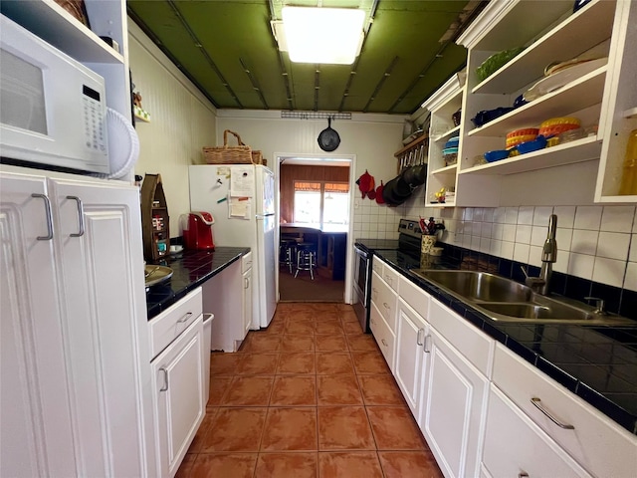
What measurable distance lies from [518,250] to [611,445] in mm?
1226

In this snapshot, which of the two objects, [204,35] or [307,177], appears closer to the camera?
[204,35]

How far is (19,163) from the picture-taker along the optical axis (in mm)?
669

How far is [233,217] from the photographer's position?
2535mm

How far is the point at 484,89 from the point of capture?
154 centimetres

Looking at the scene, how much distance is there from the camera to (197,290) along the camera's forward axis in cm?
134

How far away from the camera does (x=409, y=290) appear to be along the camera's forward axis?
64.6 inches

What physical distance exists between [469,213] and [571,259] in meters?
0.90

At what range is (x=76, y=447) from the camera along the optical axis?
671 mm

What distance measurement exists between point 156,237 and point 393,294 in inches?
67.1

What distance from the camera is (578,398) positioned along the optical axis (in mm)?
620

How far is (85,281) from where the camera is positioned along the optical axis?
688mm

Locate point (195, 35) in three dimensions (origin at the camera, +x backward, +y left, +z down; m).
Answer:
(-1.83, 0.84, -1.40)

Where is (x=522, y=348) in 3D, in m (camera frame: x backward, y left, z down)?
(-0.77, -0.59, 0.32)

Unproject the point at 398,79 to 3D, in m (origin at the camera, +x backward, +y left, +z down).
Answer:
(-2.38, -0.72, -1.43)

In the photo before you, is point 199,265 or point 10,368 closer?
point 10,368

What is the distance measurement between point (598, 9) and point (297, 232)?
4612 mm

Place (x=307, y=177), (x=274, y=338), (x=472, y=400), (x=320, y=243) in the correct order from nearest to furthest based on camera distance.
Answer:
(x=472, y=400) → (x=274, y=338) → (x=320, y=243) → (x=307, y=177)

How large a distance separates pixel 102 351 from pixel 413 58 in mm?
2519

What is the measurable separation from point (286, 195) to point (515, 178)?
19.7ft

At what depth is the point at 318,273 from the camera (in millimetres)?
5102

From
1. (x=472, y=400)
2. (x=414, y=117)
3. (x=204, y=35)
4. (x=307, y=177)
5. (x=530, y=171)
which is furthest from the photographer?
(x=307, y=177)

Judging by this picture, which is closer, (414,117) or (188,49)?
(188,49)
